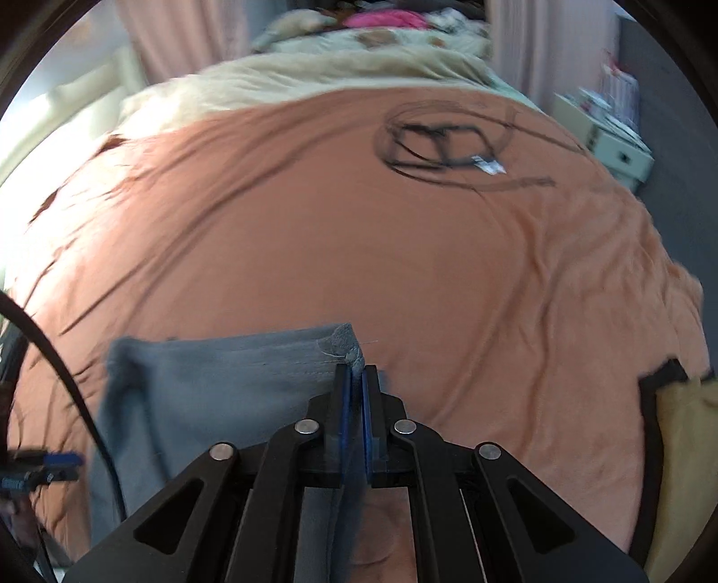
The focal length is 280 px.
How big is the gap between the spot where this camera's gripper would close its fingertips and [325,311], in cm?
10.5

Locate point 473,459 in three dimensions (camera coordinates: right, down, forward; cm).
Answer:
(3.2, 4.1, 6.7)

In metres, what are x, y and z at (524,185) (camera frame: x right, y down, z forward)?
(0.199, -0.143, 0.279)

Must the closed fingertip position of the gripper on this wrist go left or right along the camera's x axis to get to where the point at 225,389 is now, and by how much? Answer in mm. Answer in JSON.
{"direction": "left", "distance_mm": 78}

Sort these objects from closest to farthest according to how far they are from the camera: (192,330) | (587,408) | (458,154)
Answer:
(587,408) → (192,330) → (458,154)

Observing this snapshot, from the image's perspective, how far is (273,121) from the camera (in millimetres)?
457

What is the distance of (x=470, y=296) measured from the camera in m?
0.22

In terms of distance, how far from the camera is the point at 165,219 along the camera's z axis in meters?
0.35

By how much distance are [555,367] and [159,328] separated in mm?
346

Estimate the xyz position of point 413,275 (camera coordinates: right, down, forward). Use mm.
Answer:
(47, -26, 234)

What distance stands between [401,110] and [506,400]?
46.3 centimetres

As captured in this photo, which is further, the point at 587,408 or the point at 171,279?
the point at 171,279

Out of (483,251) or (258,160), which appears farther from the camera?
(258,160)

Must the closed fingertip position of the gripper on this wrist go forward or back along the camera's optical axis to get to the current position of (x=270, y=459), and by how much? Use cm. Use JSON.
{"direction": "back", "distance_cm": 6.3}

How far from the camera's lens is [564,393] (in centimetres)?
16.1

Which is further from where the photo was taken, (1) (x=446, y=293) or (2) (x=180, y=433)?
(1) (x=446, y=293)

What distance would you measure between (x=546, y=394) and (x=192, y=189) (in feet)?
1.68

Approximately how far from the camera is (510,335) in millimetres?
193

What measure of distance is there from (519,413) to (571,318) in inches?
3.79

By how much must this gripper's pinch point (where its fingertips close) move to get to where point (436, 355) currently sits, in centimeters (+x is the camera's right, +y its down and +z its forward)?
(5.4, -0.4, 6.4)

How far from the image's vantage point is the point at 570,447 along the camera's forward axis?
0.14m

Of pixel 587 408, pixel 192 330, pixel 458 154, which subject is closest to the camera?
pixel 587 408

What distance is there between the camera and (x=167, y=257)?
299mm

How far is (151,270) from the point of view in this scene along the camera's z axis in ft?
0.96

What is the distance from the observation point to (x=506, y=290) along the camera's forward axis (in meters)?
0.21

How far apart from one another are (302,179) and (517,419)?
1.089 feet

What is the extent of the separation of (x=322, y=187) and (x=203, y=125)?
541 millimetres
